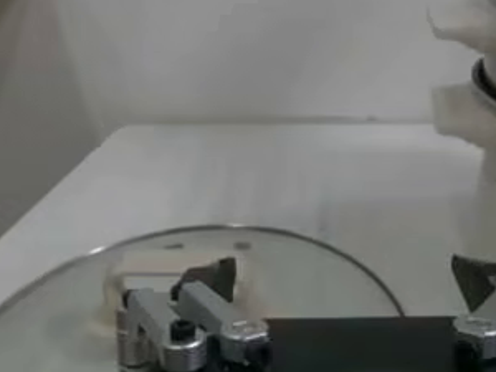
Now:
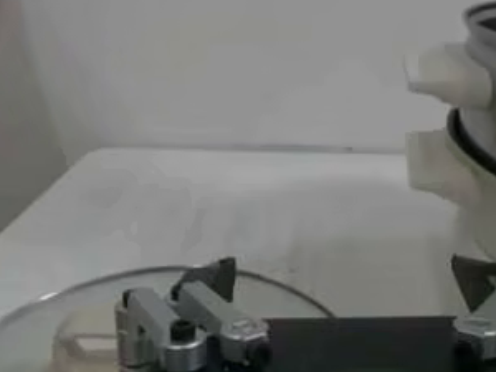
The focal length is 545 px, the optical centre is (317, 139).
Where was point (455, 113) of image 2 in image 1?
[480, 65]
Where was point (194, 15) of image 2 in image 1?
out of view
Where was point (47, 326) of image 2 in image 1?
[94, 273]
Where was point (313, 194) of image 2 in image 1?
[339, 160]
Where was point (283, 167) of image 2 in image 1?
[309, 136]
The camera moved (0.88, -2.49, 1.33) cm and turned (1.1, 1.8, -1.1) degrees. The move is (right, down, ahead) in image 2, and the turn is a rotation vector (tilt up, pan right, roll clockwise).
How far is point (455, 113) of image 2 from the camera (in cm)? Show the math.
Match in image 1: (480, 65)
Lens distortion: small
With the camera's turn undone = (480, 65) rotated by (-1.1, -1.8, 1.1) degrees = (462, 79)
Parallax in y = 79 - 113 = -34 px
Pixels from centre = 79 - 139 = -60 px
Depth = (focal length * move down - pixels from centre * move ahead) / parallax = (545 * (-2.49) - (-60) * 1.33) / (-34) = (-1357.05 - (-79.8)) / (-34) = -1277.25 / (-34) = 37.6 cm
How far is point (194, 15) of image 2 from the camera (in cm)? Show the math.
Match in image 1: out of view, so can't triangulate
Depth by eye ~ 64.4 cm
